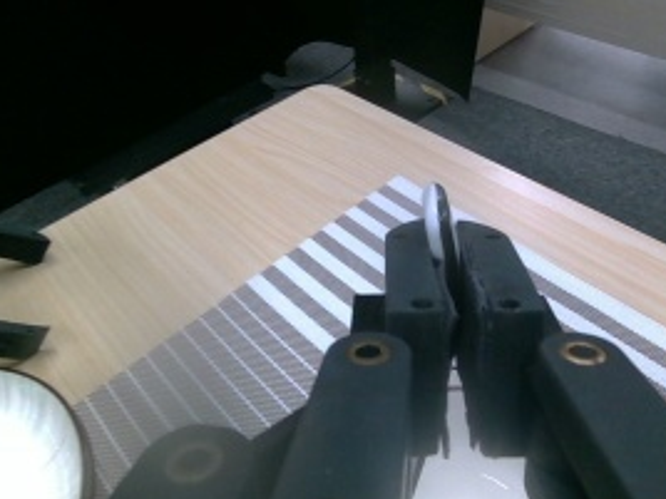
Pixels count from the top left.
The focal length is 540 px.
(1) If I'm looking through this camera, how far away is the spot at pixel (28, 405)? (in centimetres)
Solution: 29.7 centimetres
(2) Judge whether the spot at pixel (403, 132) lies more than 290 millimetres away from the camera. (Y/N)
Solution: Y
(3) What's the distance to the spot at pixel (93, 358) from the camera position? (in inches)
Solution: 13.8 inches
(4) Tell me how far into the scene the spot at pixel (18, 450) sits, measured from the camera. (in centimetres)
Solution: 29.5 centimetres
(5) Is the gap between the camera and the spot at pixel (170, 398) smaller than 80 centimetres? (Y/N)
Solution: Y
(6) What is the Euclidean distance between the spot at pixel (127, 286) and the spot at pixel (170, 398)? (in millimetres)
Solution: 101 millimetres
